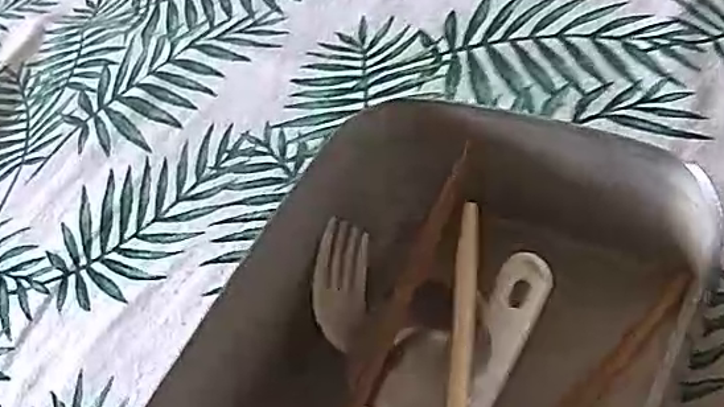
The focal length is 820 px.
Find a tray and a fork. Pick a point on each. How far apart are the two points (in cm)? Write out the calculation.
Tray: pixel (617, 214), depth ~ 24.7 cm
Fork: pixel (346, 250), depth ~ 26.5 cm
Gap in the image plane ~ 8.6 cm
Depth gap = 26.5 - 24.7 = 1.8 cm
Straight-line distance = sqrt(gap in the image plane**2 + depth gap**2) = sqrt(8.6**2 + 1.8**2) = 8.8 cm
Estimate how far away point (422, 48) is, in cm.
35.5
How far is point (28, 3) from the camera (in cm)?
48.1
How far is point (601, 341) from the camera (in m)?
0.25
